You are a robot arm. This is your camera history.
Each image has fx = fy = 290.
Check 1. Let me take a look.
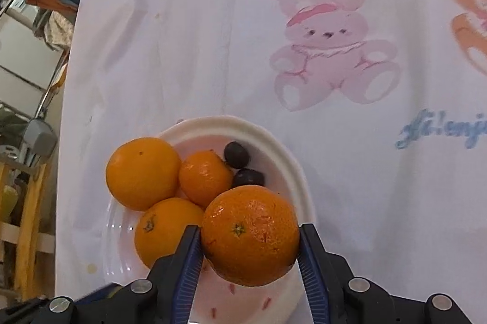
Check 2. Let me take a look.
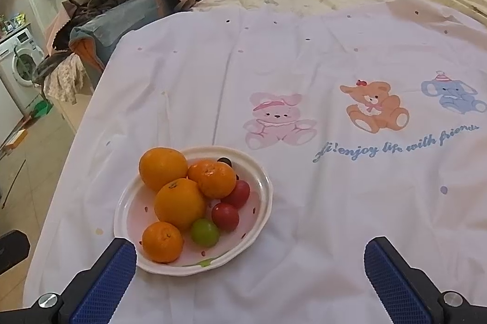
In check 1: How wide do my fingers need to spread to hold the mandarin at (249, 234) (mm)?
About 40 millimetres, judging by the image.
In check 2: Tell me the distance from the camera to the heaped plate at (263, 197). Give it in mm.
About 326 millimetres from the camera.
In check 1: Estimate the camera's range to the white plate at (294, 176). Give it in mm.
Roughly 187 millimetres from the viewpoint.
